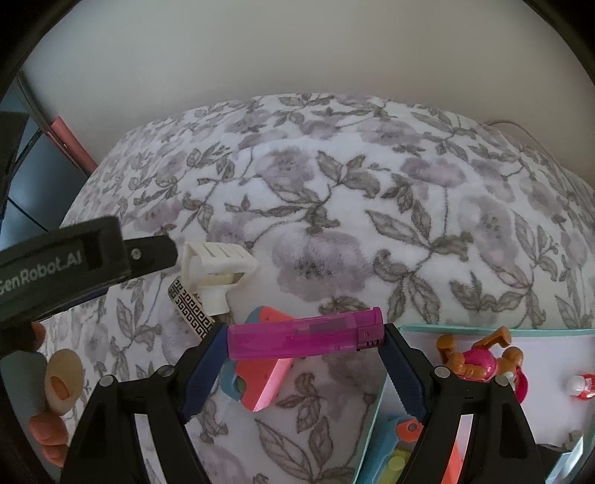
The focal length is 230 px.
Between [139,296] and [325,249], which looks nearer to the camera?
[325,249]

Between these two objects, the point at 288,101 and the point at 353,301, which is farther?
the point at 288,101

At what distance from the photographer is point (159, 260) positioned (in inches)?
4.09

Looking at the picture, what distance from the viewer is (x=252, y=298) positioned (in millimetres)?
176

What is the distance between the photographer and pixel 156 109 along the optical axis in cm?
43.8

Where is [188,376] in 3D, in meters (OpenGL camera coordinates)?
(-0.042, -0.042, -0.070)

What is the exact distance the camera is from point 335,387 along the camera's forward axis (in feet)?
0.45

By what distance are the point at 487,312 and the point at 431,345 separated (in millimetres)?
58

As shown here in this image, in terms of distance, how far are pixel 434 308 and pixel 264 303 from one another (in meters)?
0.13

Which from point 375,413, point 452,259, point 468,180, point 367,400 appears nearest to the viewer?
point 375,413

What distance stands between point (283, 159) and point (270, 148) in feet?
0.10

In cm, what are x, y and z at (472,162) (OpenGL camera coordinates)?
(19.2, 11.2, -18.6)

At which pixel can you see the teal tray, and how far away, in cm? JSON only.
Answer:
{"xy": [409, 328], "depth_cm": 11.9}

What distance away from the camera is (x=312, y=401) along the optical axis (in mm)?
136

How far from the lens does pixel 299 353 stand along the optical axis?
4.25 inches

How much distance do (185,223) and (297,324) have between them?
0.19 m

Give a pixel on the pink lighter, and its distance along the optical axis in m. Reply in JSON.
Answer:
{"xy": [305, 337], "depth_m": 0.108}

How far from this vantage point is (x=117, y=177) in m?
0.35

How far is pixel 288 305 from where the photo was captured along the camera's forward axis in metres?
0.17
